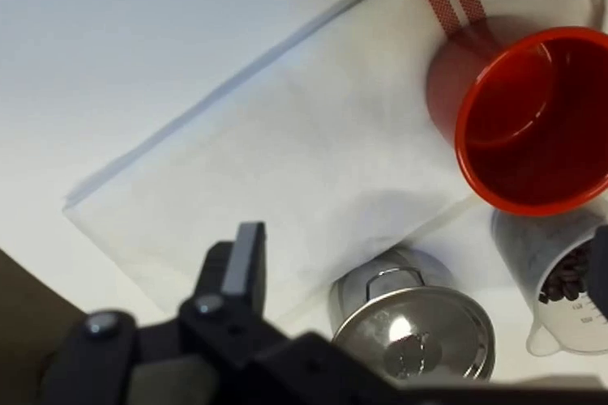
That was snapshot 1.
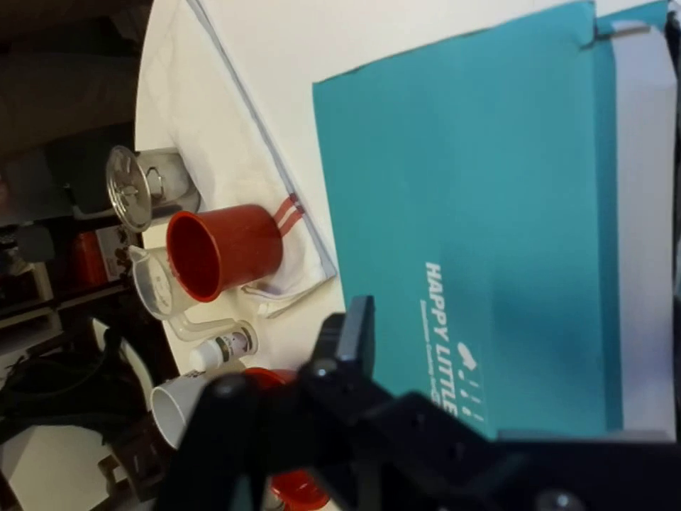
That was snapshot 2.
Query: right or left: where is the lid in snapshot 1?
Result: Right
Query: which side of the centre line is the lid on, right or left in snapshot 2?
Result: Right
